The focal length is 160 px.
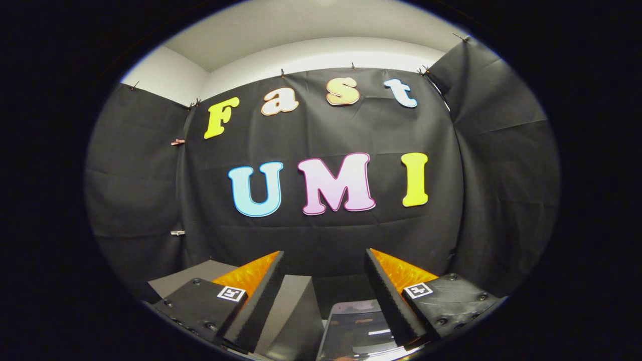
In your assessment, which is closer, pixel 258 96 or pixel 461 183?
pixel 461 183

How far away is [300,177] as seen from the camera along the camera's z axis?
83.0 cm

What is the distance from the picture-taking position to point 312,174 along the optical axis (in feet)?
2.708

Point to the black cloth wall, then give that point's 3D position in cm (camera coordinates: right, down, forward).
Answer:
(326, 235), at (0.6, 28.7, 81.2)

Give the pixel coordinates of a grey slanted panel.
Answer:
(293, 313)

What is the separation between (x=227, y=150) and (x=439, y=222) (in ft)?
4.401

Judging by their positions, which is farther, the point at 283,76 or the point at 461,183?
the point at 283,76

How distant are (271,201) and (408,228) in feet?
2.457

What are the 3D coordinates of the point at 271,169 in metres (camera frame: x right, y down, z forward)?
(-0.285, -0.110, 0.833)

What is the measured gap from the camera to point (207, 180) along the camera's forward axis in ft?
2.728

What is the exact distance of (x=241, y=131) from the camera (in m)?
0.840

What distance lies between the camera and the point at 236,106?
2.793ft

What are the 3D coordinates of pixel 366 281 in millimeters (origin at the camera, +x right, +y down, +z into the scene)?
(240, 629, 786)

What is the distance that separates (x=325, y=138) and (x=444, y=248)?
1051mm

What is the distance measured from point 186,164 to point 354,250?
124.9cm

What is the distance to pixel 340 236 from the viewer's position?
2.645 ft

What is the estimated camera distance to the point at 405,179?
78.8 cm

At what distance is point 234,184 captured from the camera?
823mm
